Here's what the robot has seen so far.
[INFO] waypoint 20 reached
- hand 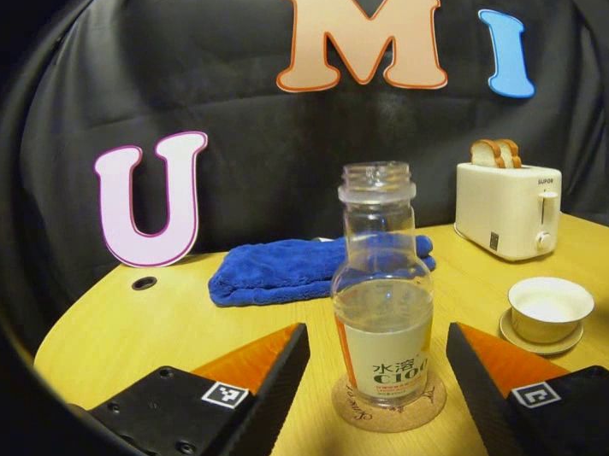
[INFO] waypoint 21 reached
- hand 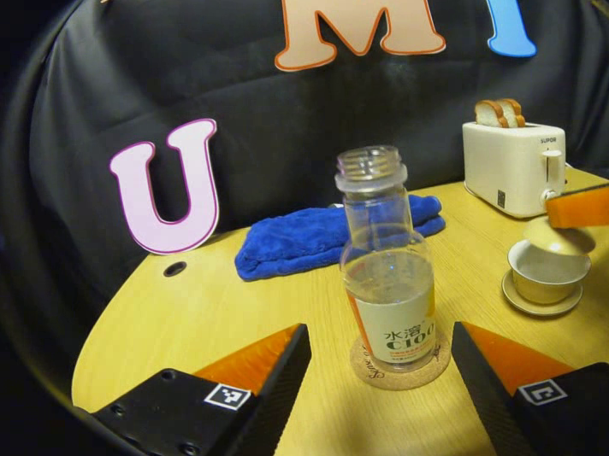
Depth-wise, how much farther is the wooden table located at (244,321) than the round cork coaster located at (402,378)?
128 millimeters
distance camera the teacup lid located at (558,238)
164 millimeters
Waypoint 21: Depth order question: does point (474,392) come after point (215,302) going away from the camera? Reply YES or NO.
NO
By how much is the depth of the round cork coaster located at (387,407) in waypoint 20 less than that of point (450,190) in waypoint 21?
373 millimeters
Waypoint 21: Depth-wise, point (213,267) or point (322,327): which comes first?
point (322,327)
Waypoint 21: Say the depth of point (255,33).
391 millimeters
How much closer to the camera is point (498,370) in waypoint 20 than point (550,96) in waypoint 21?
286 millimeters
